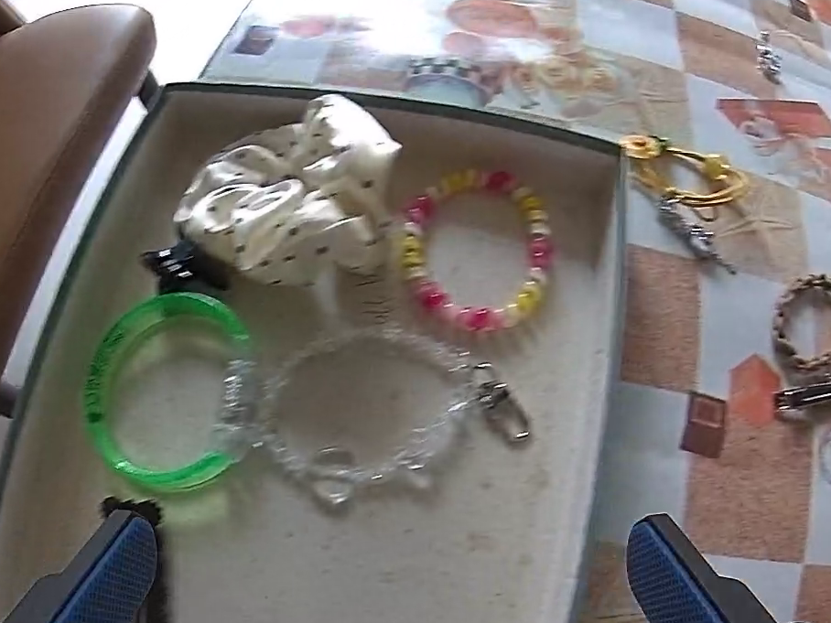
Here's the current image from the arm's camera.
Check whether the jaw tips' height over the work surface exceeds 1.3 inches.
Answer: Yes
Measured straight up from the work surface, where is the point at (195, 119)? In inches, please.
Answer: 0.8 inches
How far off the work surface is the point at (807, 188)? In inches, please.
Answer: 0.0 inches
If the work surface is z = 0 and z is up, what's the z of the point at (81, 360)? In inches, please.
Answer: 0.6 inches
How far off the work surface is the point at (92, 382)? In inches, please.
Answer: 0.6 inches
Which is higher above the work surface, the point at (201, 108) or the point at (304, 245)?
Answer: The point at (304, 245)
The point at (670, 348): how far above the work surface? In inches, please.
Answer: 0.0 inches
